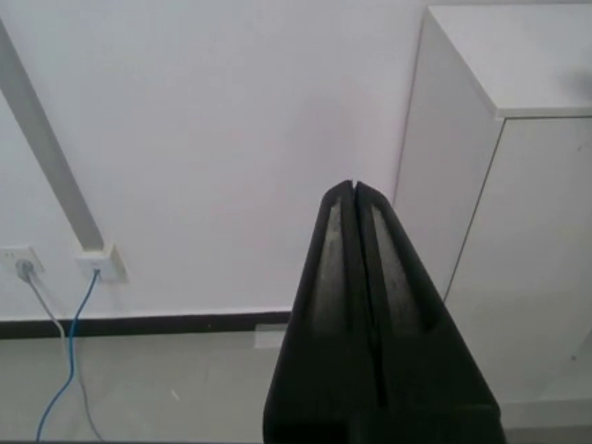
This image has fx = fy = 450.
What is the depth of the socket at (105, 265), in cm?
90.0
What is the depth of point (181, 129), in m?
0.69
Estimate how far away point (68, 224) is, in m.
0.81
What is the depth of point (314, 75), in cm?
64.2
